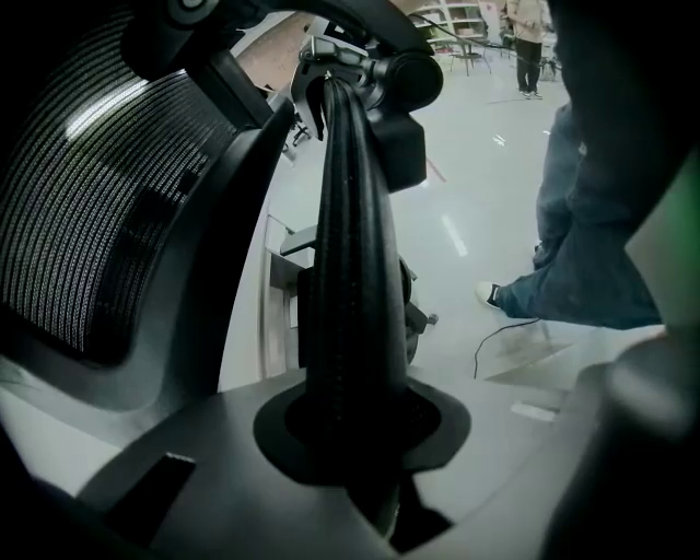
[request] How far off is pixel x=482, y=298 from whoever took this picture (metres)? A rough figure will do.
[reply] 0.84 m
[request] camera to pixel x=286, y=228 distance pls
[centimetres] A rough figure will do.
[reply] 91 cm
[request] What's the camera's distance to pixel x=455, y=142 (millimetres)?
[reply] 1187 mm
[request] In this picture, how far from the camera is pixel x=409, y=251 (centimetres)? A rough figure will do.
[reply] 114 cm
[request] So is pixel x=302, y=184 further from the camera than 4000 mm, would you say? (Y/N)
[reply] N
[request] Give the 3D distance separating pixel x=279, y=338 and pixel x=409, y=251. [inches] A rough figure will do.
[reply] 41 in
